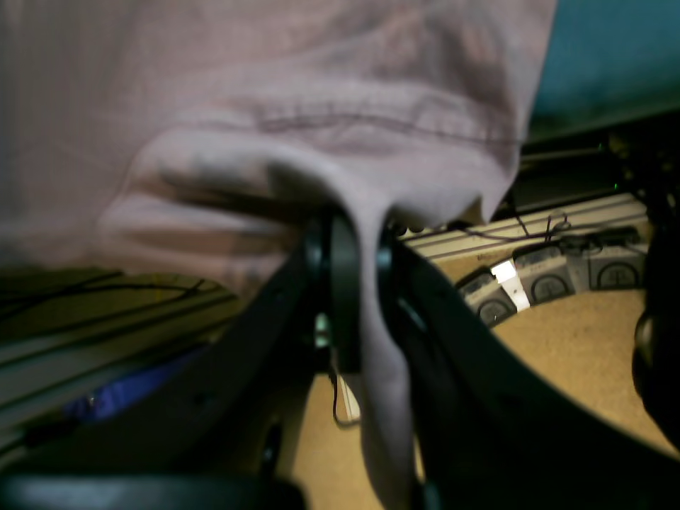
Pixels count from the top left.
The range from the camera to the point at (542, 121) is sixteen centimetres.
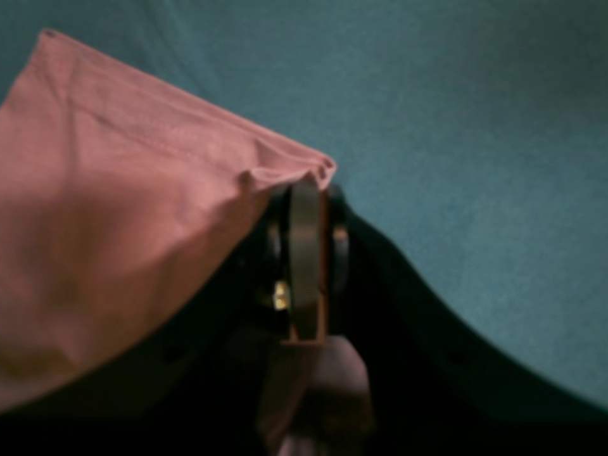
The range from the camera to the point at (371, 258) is eight centimetres.
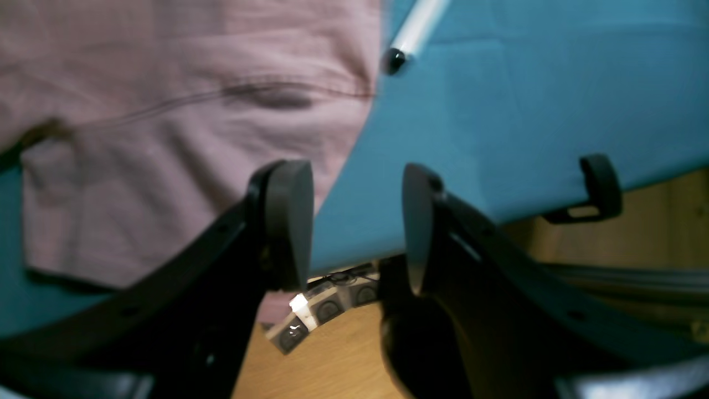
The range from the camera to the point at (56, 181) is eighteen centimetres.
